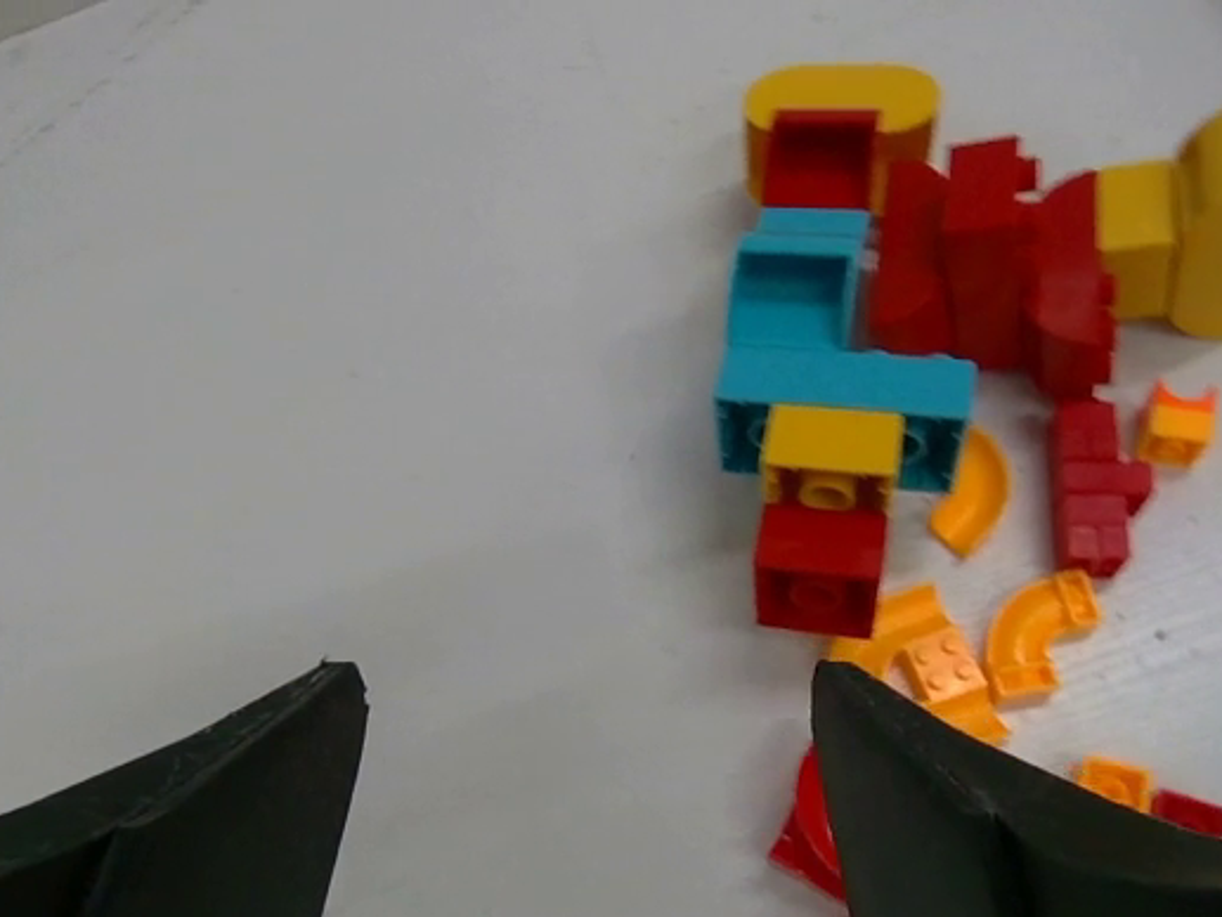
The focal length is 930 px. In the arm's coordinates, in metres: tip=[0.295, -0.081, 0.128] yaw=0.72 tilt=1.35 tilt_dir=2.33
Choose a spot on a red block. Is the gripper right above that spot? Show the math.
Red block: pixel (816, 147)
Spot straight below the gripper: (681, 826)
Error right in the image ≈ 0.055 m
Error up in the image ≈ 0.182 m
Image right, in the arm's axes = (cos(yaw), sin(yaw)) = (cos(0.72), sin(0.72)) = (0.752, 0.659)
Image up, in the arm's axes = (-sin(yaw), cos(yaw)) = (-0.659, 0.752)
Move = error right × image right + error up × image up = 0.055 × (0.752, 0.659) + 0.182 × (-0.659, 0.752) = (-0.079, 0.173) m
Goal = tip + move = (0.295, -0.081) + (-0.079, 0.173) = (0.216, 0.092) m
Length of the move = √((-0.079)² + 0.173²) = 0.190 m
Lined up (within 0.02 m)? 0.190 ≥ 0.02, so no
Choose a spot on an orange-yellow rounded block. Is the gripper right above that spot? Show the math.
Orange-yellow rounded block: pixel (901, 93)
Spot straight below the gripper: (681, 826)
Error right in the image ≈ 0.085 m
Error up in the image ≈ 0.217 m
Image right, in the arm's axes = (cos(yaw), sin(yaw)) = (cos(0.72), sin(0.72)) = (0.752, 0.659)
Image up, in the arm's axes = (-sin(yaw), cos(yaw)) = (-0.659, 0.752)
Move = error right × image right + error up × image up = 0.085 × (0.752, 0.659) + 0.217 × (-0.659, 0.752) = (-0.079, 0.219) m
Goal = tip + move = (0.295, -0.081) + (-0.079, 0.219) = (0.216, 0.138) m
Length of the move = √((-0.079)² + 0.219²) = 0.233 m
Lined up (within 0.02 m)? 0.233 ≥ 0.02, so no
